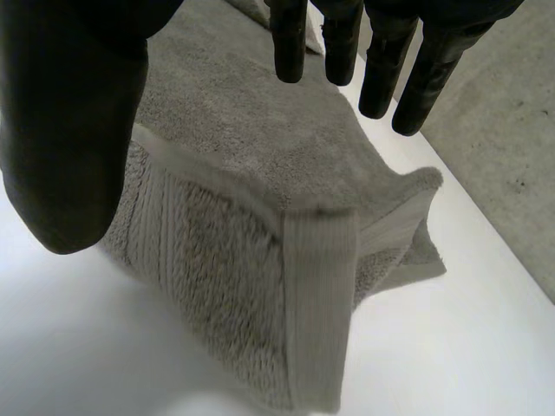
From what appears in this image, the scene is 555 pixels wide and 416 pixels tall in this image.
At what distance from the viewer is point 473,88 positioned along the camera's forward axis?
61.3 centimetres

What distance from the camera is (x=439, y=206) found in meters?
0.54

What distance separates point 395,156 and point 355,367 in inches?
14.19

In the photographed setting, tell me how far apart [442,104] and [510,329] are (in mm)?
411

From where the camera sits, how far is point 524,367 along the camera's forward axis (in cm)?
43.0

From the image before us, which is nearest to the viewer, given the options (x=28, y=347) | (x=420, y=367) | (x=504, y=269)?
(x=28, y=347)

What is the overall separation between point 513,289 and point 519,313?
0.04 metres

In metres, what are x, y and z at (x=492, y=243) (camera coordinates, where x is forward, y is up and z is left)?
(0.556, -0.064, -0.357)

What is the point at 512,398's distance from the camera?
1.295 ft

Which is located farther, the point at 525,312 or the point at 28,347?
the point at 525,312

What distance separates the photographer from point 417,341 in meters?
0.38

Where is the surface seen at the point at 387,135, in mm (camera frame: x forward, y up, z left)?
(594, 121, -196)

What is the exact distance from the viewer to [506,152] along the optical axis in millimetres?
580

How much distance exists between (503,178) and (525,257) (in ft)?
0.45

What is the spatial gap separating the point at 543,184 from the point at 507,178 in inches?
1.97

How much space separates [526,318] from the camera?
48.7 centimetres

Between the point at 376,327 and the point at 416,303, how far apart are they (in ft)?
0.25

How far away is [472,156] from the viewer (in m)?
0.62

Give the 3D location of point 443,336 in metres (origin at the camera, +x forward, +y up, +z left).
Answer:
(0.397, -0.154, -0.198)

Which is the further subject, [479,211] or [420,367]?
[479,211]

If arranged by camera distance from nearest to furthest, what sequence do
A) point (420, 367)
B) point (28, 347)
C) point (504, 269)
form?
point (28, 347)
point (420, 367)
point (504, 269)

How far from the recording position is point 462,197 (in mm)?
600

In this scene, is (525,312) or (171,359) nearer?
(171,359)
